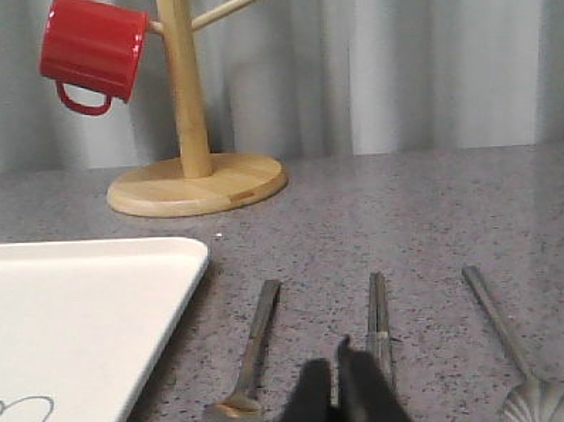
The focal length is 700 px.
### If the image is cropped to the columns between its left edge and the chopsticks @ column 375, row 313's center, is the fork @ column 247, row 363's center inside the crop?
yes

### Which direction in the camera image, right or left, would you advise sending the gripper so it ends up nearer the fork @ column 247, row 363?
left

